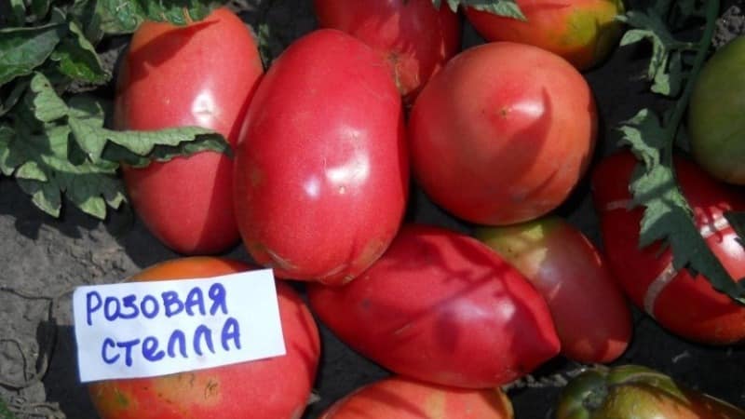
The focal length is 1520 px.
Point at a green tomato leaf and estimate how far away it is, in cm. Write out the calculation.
Pixel: (660, 49)
Opposite edges: (635, 10), (679, 92)
Size in the image = sqrt((679 - 635)^2 + (92 - 10)^2) = 93 px
True size: about 3.8 cm
Depth = focal length * true size / size in the image = 1520 * 3.8 / 93 = 62.1 cm
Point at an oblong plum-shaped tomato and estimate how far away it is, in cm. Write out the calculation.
Pixel: (322, 161)
Opposite edges: (311, 278), (335, 31)
Size in the image = sqrt((335 - 311)^2 + (278 - 31)^2) = 248 px
True size: about 9.6 cm
Depth = focal length * true size / size in the image = 1520 * 9.6 / 248 = 58.8 cm
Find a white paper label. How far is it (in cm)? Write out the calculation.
Pixel: (175, 325)
Opposite edges: (76, 336), (277, 314)
Size in the image = sqrt((277 - 76)^2 + (336 - 314)^2) = 202 px
True size: about 8.2 cm
Depth = focal length * true size / size in the image = 1520 * 8.2 / 202 = 61.7 cm
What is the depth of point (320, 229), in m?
0.578
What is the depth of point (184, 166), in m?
0.612
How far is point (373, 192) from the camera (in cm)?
58.6
